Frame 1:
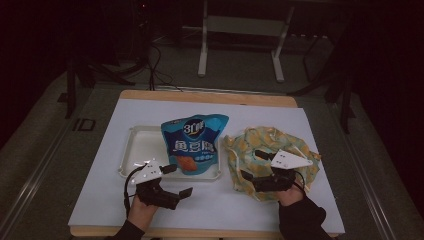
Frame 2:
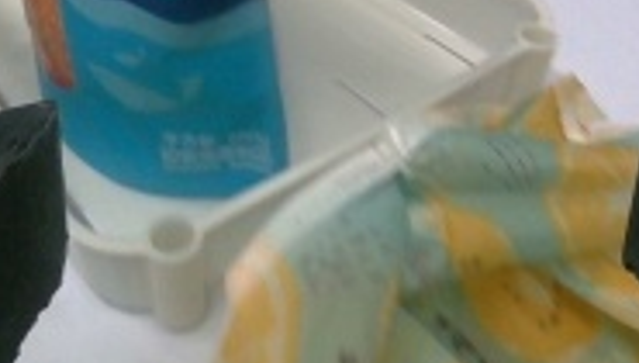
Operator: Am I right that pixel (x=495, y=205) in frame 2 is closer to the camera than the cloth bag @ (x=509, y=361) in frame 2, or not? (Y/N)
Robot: Y
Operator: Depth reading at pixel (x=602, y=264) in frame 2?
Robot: 20.5 cm
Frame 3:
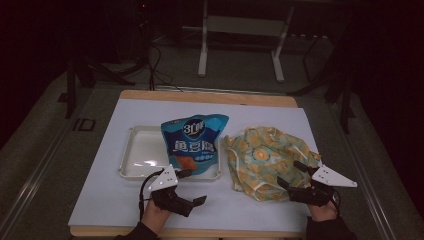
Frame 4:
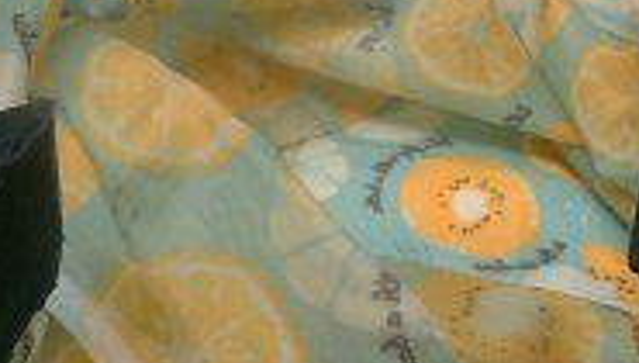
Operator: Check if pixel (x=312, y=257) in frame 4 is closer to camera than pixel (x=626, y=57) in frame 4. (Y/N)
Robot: Y
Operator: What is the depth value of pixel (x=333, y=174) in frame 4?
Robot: 26.6 cm
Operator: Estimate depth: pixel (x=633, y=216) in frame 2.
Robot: 10.1 cm
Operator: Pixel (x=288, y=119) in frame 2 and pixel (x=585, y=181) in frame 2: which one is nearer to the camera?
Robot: pixel (x=585, y=181) in frame 2
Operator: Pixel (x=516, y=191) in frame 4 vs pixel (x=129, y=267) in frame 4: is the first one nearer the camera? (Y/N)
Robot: N
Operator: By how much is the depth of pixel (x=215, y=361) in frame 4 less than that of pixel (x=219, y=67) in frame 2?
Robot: 5.5 cm
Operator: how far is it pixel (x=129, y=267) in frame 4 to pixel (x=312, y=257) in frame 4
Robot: 3.7 cm
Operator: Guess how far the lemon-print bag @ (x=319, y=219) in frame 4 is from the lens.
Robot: 15.8 cm
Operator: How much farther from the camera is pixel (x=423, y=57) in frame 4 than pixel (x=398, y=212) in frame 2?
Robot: 11.7 cm
